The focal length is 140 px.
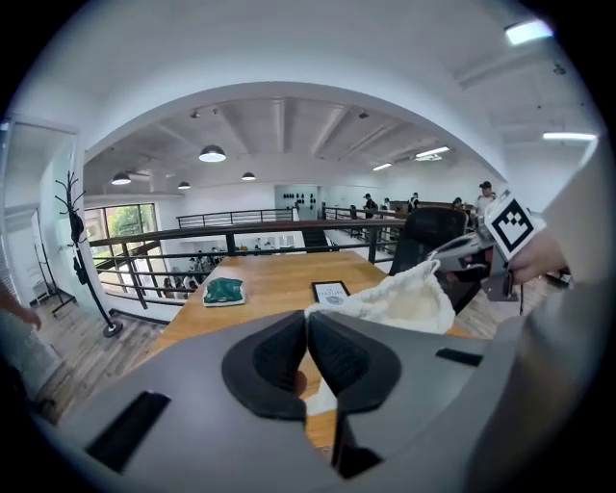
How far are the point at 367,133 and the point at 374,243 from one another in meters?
4.866

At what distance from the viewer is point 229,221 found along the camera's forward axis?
6.655m

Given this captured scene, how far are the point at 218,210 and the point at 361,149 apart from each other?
23.188 feet

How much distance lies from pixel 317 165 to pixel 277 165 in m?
1.873

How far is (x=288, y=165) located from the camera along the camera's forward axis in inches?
246.63

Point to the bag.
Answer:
(403, 301)

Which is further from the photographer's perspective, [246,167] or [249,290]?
[246,167]

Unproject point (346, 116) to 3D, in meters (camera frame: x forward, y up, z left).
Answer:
(3.324, 3.583, -1.166)

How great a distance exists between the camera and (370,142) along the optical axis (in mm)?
4382

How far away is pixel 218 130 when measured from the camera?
11.020 ft

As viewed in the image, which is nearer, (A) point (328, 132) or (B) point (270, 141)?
(A) point (328, 132)

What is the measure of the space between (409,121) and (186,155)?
22.456 feet

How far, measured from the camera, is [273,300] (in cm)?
55.9

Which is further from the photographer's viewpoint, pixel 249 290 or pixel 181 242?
pixel 181 242

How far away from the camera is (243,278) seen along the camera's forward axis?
28.37 inches

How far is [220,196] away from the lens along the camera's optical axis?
6178 millimetres

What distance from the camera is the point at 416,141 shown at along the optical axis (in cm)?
381.9

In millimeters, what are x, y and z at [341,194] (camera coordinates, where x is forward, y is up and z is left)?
(7099, 2387, -1777)
